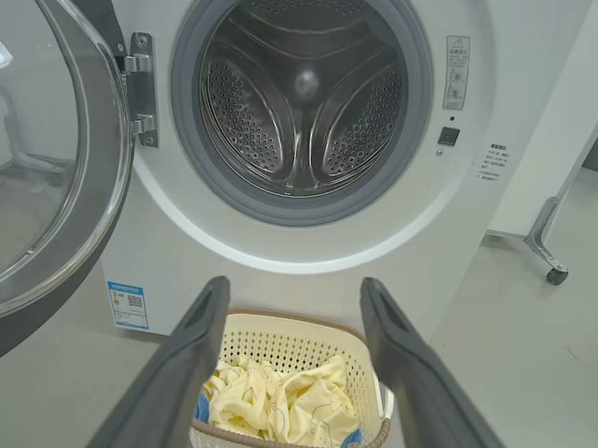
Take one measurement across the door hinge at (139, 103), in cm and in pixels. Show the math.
Actual span ≈ 13.9 cm
Opposite edges: (136, 32), (141, 143)
Apparent span = √((141 - 136)² + (143 - 32)²) = 111 px
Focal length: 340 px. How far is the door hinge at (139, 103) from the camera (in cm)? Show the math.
Distance = focal length · actual span / apparent span = 340 · 13.9 / 111 = 42.6 cm
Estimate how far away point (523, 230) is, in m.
1.211
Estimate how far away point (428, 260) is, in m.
0.523
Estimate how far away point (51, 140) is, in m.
0.305
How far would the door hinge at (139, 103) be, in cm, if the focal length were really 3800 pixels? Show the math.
Distance = focal length · actual span / apparent span = 3800 · 13.9 / 111 = 475.9 cm
